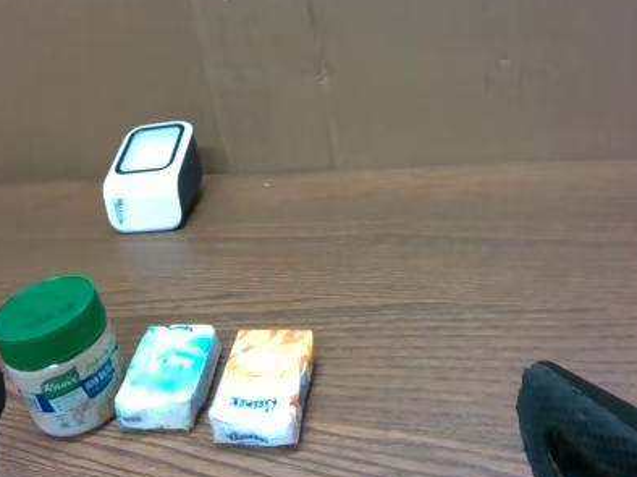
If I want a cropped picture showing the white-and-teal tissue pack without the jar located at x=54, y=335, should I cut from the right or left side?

left

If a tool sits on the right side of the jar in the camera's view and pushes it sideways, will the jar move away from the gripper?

yes

